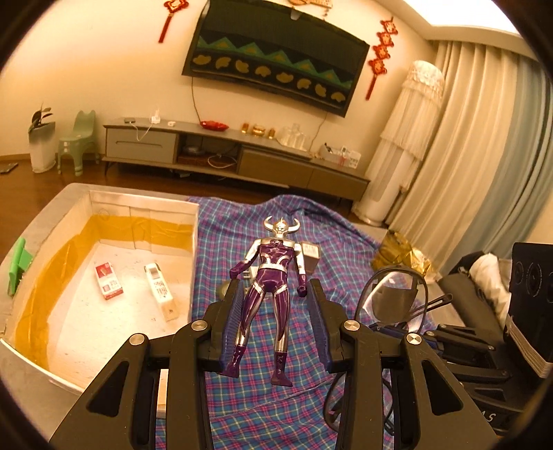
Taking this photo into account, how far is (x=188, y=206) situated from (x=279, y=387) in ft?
1.044

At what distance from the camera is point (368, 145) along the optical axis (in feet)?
6.506

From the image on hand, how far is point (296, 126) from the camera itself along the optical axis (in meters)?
1.650

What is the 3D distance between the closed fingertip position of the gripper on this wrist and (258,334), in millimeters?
223

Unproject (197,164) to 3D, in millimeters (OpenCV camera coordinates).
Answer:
(-570, -488, 1494)

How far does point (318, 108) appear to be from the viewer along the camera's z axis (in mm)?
1682

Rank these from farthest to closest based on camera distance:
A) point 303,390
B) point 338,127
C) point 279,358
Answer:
point 338,127, point 303,390, point 279,358

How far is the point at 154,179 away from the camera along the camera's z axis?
1.522 meters

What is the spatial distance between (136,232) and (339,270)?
434 millimetres

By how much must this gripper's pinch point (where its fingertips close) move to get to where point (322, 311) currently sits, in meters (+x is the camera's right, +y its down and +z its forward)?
(0.022, 0.002, -0.041)

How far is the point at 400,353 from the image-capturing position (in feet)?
0.205

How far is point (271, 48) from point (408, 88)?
1267 mm

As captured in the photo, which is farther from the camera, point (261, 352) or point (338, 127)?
point (338, 127)

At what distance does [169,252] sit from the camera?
0.382 m

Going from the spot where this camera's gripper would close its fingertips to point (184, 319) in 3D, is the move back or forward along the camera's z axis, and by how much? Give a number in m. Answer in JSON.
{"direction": "forward", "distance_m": 0.159}

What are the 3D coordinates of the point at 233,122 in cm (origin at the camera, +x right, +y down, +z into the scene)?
(-33.6, -91.1, 163.5)

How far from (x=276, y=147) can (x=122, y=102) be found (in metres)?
1.435

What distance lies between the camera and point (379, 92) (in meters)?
1.631

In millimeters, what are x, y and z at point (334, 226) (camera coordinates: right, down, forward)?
(194, -9, 657)

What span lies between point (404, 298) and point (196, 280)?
1.078ft

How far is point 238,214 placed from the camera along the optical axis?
0.523m

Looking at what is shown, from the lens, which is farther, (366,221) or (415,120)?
(366,221)

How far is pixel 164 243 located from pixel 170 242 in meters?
0.013

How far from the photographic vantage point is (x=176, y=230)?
14.12 inches

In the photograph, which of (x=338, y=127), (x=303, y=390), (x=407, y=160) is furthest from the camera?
(x=338, y=127)

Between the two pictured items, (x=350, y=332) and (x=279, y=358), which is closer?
(x=350, y=332)

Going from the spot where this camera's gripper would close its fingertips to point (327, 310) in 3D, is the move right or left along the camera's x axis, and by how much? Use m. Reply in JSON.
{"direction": "right", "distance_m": 0.025}
